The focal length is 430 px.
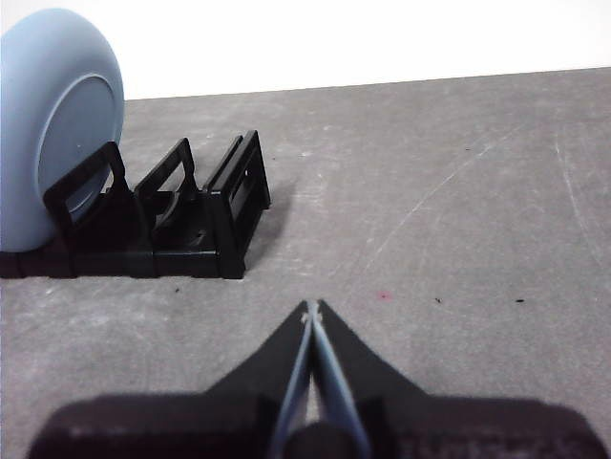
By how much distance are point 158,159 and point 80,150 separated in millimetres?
198

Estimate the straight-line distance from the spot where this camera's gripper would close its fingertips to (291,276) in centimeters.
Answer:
20.2

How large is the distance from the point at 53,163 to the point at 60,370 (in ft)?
0.496

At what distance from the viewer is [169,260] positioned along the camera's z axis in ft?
1.127

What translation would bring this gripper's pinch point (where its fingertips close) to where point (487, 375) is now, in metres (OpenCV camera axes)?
(0.098, 0.057, 0.109)

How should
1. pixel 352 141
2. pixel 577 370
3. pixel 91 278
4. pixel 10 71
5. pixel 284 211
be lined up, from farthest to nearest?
pixel 352 141 > pixel 284 211 > pixel 91 278 > pixel 10 71 > pixel 577 370

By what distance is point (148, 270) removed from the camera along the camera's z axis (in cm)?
34.7

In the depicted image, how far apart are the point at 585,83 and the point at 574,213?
362mm

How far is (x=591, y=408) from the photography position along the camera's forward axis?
8.66 inches

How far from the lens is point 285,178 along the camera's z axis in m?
0.473

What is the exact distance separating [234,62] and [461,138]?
429 millimetres

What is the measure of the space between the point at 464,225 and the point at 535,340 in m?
0.126

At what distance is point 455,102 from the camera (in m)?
0.608

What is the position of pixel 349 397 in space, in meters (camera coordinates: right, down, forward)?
(0.007, 0.031, 0.078)

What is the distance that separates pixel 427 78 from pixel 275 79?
25.8 centimetres

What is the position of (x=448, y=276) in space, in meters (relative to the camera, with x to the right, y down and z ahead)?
(0.098, 0.035, 0.313)

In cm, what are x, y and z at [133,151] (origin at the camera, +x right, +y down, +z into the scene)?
(-24.4, -10.4, 58.5)

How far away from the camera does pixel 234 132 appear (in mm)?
604

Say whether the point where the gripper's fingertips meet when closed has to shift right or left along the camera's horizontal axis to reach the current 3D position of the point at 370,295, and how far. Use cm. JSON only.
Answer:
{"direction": "right", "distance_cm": 4.1}

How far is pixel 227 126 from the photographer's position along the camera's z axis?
628 millimetres

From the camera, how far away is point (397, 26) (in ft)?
2.236

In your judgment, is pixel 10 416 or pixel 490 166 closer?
pixel 10 416

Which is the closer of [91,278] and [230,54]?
[91,278]

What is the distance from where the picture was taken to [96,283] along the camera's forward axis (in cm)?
35.2

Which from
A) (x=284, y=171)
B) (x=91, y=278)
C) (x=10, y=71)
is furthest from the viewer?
(x=284, y=171)

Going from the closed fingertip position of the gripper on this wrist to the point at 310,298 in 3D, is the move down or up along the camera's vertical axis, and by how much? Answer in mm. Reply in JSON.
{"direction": "down", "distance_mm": 25}

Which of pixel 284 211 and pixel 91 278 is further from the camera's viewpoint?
pixel 284 211
